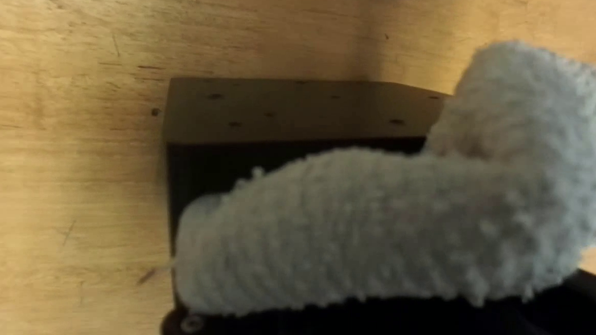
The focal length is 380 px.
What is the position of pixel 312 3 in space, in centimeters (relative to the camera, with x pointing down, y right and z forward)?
(-9.7, 0.9, 22.1)

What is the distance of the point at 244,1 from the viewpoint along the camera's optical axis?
0.688ft

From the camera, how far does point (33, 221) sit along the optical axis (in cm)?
20.5

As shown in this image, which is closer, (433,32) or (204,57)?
(204,57)

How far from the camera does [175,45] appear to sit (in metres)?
0.205

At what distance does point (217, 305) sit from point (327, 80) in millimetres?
178

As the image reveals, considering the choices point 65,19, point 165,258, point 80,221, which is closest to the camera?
point 65,19

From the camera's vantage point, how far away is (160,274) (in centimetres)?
23.4

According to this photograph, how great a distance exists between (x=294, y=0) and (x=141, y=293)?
19.8 cm

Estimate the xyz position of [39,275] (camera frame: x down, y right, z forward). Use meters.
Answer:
(0.060, -0.144, 0.213)

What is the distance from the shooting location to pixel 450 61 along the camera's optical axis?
25.9 cm

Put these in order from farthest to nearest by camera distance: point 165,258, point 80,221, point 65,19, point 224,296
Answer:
1. point 165,258
2. point 80,221
3. point 65,19
4. point 224,296

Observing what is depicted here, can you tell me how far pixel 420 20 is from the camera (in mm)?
244

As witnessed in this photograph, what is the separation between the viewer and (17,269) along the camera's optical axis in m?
0.209

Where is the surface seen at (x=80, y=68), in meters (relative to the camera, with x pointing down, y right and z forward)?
(-0.051, -0.111, 0.195)

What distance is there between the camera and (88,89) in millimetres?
198

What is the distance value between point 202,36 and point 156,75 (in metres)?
0.033

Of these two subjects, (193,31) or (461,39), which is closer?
(193,31)

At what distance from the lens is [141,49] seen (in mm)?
201

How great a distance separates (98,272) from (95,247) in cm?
1.6

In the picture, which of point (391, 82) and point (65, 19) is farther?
point (391, 82)

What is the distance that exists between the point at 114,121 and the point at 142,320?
0.124 m

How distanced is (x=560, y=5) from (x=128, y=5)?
295 mm
